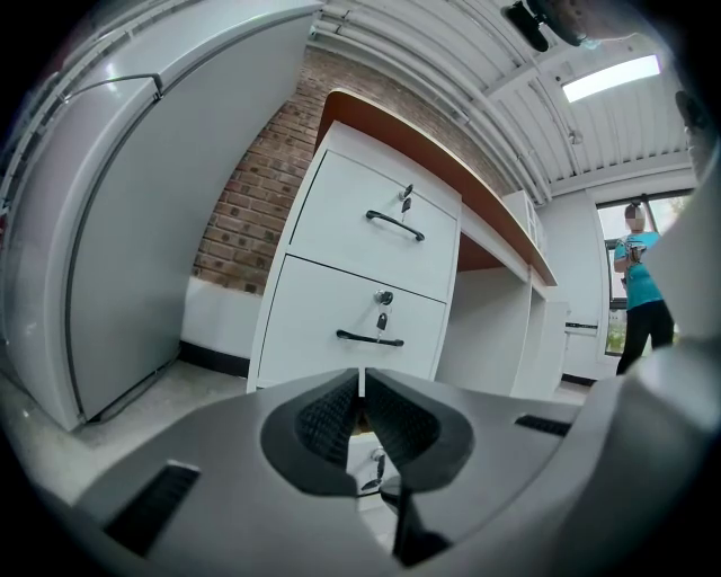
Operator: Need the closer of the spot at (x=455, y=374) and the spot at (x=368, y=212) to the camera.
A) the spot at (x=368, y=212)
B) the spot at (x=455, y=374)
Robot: A)
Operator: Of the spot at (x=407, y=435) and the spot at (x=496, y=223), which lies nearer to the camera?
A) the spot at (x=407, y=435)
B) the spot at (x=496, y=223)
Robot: A)
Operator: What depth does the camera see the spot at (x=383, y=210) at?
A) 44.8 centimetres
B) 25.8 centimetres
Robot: B)
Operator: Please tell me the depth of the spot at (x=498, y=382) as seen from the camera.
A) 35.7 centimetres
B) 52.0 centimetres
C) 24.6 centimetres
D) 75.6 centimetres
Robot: B)
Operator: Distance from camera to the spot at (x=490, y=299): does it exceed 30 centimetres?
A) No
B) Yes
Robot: B)
